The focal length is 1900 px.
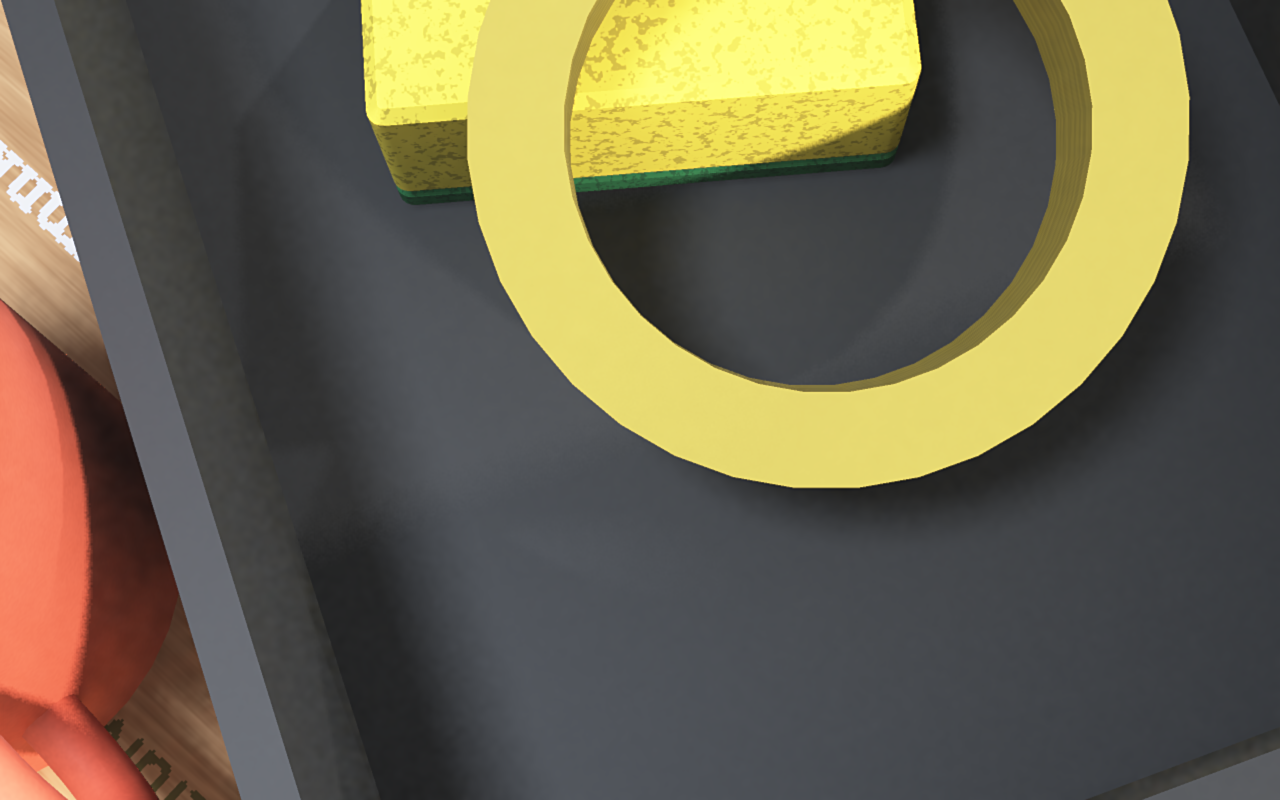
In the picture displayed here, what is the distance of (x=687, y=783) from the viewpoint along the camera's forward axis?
1.012 feet

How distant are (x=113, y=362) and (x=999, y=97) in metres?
0.17

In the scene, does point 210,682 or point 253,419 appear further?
point 253,419

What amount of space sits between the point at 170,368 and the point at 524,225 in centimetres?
5.4

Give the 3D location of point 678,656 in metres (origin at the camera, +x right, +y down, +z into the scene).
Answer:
(0.006, 0.042, 0.313)

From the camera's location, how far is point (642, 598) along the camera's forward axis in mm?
316

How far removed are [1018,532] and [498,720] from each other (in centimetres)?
9.2

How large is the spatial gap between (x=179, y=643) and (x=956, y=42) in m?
0.17

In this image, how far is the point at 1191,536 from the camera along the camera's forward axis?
0.32m

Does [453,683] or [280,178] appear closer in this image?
[453,683]

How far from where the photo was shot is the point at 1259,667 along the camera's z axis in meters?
0.31

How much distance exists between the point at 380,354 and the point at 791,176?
78 millimetres

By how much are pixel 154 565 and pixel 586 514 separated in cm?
7.1

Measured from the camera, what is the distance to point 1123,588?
31.5 cm

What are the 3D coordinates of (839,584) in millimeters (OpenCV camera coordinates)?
(33, 31, 316)

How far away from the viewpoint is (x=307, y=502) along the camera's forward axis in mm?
321

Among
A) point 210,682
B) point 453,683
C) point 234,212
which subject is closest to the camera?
point 210,682

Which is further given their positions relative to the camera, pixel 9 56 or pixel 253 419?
pixel 9 56

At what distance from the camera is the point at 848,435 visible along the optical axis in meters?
0.28

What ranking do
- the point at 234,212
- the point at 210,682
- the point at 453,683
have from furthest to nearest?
1. the point at 234,212
2. the point at 453,683
3. the point at 210,682

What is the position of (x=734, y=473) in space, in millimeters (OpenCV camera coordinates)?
(14, 11, 275)

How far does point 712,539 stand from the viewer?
1.043ft

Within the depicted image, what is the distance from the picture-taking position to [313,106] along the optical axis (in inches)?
13.33
